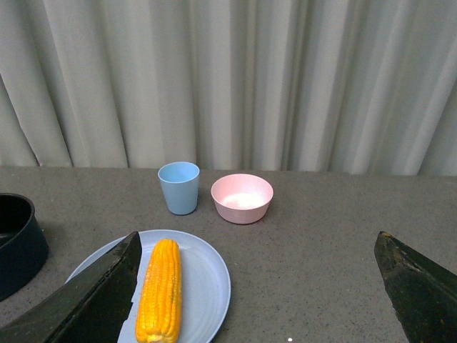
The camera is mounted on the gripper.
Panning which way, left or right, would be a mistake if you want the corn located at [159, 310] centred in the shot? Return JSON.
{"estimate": "right"}

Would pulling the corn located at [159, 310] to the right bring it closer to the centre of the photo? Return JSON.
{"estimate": "yes"}

